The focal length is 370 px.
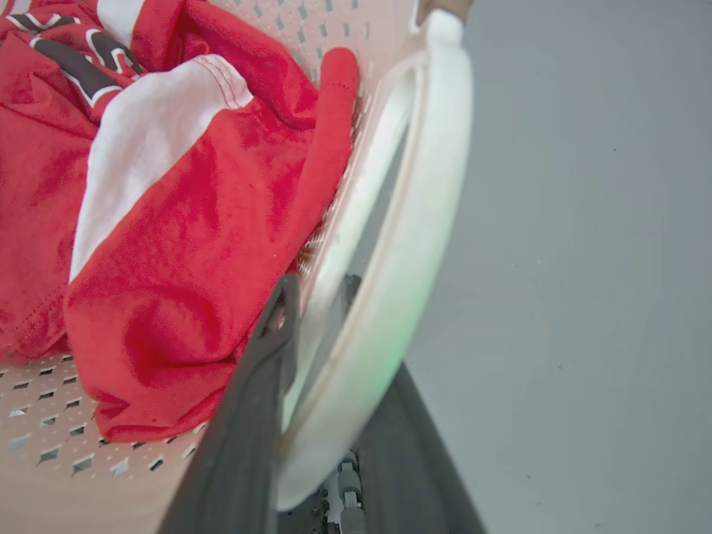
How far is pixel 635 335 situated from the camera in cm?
34.0

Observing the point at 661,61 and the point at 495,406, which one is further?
the point at 661,61

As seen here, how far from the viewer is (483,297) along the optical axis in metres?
0.334

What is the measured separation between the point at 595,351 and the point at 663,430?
0.301 ft

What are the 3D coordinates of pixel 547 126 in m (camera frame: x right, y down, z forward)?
(0.213, -0.158, 0.427)

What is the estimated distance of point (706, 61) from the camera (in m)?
0.464

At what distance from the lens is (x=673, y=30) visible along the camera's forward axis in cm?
45.5

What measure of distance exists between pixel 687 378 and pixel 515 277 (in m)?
0.179

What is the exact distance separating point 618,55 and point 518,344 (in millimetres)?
379

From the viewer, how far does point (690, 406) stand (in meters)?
0.343

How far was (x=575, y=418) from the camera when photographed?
328 mm

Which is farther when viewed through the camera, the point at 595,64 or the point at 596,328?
the point at 595,64

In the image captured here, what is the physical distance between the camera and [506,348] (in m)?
0.332

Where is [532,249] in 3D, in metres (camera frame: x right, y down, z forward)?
(0.154, -0.016, 0.340)

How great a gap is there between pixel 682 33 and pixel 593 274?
0.363 m

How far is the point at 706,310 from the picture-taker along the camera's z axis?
344mm

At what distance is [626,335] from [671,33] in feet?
1.274

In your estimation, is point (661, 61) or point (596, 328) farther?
point (661, 61)

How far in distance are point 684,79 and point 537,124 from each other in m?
0.207

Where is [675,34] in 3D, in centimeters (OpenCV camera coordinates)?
(38.5, -28.0, 45.6)

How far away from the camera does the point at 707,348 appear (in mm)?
344
